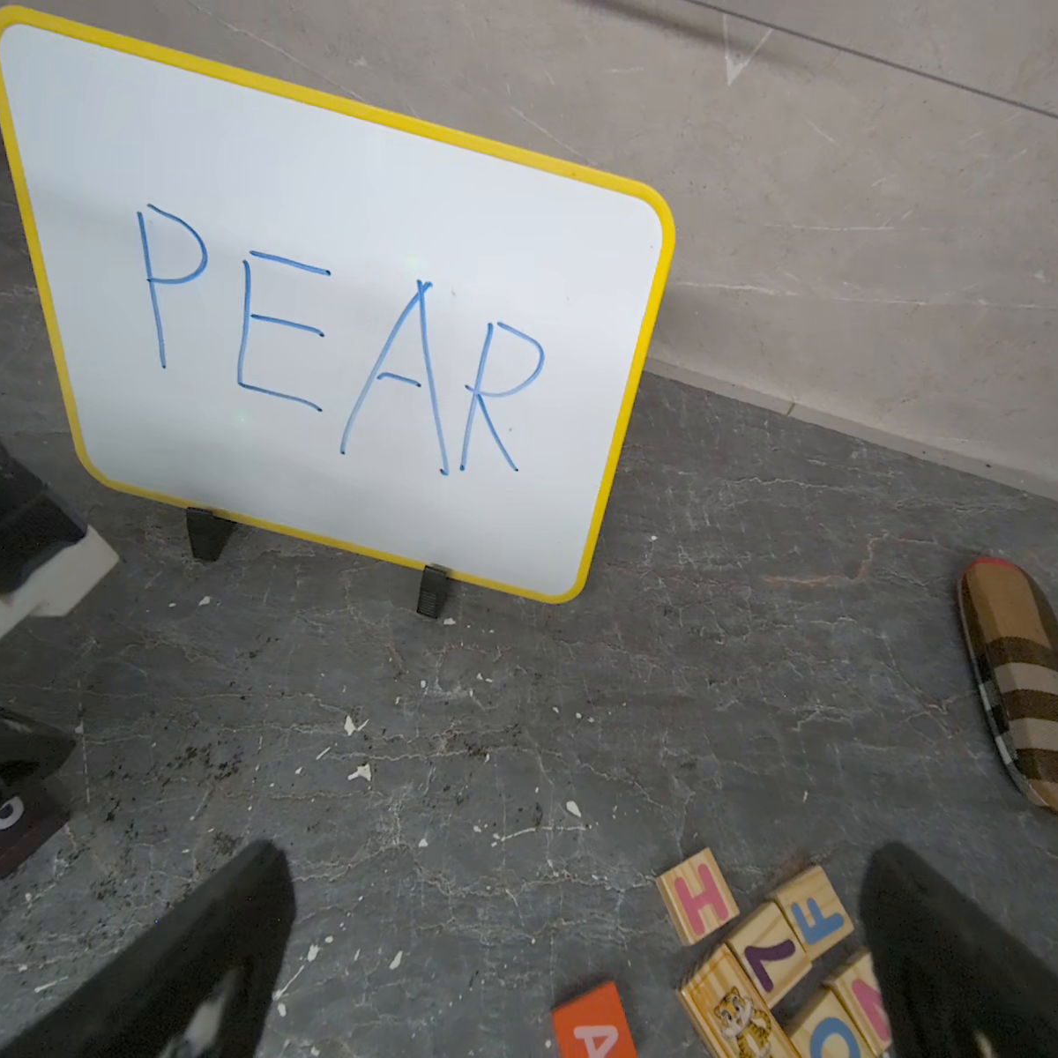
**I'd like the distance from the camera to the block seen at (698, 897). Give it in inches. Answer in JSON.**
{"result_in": 11.4}

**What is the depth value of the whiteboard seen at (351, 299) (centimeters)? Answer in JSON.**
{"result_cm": 28.2}

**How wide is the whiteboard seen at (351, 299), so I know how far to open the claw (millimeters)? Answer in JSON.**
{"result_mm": 298}

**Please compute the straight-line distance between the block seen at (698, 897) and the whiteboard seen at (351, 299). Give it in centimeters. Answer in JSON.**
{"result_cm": 31.8}

